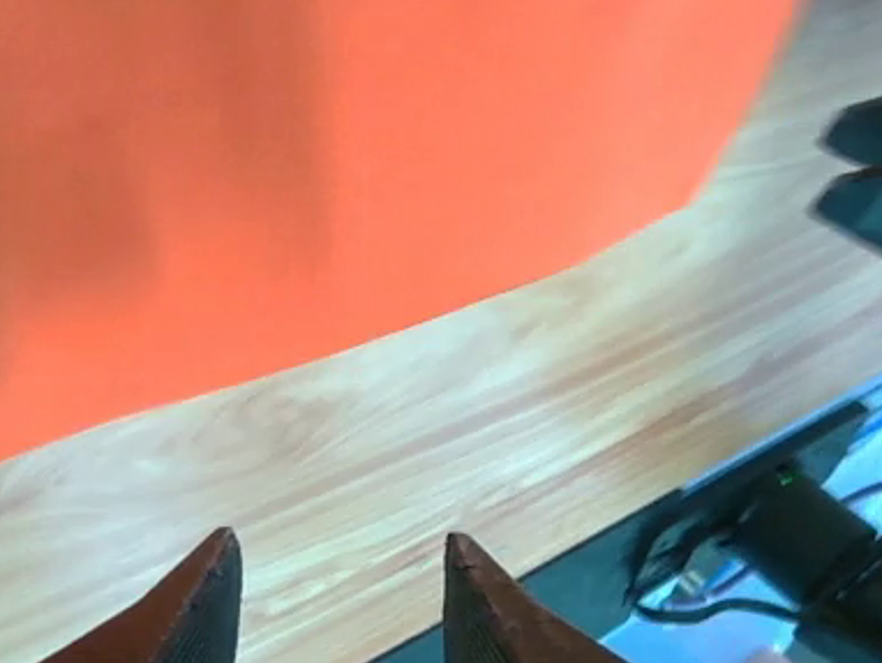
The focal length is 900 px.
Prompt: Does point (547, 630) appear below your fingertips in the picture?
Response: Yes.

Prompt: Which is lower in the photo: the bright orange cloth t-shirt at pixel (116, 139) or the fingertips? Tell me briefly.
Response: In the photo, the fingertips appear lower than the bright orange cloth t-shirt at pixel (116, 139).

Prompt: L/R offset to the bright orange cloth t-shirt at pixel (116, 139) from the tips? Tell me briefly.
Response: Best guess: 0.038 m to the left.

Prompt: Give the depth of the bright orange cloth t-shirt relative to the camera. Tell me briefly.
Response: Somewhere near 0.152 m.

